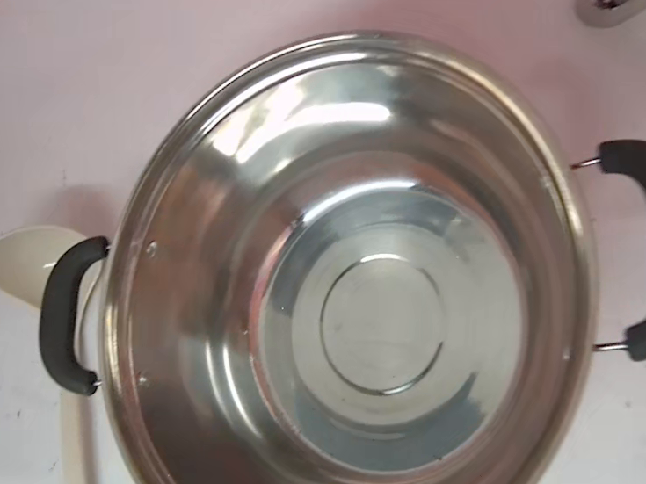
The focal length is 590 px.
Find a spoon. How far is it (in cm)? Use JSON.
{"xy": [22, 253], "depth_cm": 52.2}
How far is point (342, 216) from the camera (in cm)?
41.8
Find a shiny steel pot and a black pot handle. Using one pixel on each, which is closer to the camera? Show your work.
Shiny steel pot: at (350, 301), depth ≈ 41.2 cm
Black pot handle: at (57, 319), depth ≈ 35.0 cm
Depths: 35.0 < 41.2
Answer: black pot handle
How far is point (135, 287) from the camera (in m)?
0.364
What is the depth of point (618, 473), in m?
0.327
